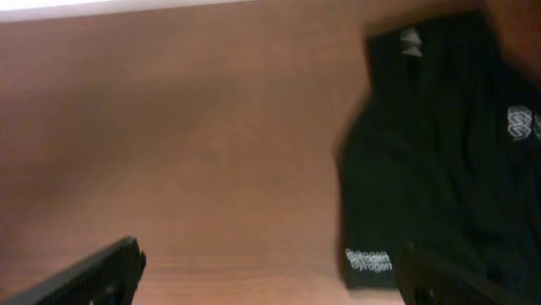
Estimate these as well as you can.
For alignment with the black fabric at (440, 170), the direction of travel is right.
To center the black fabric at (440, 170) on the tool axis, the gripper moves 21.0 cm to the right and 8.8 cm down.
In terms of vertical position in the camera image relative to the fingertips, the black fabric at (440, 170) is further up.
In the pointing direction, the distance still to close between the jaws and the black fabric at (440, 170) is 22.3 cm.
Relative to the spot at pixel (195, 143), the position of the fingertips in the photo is lower.
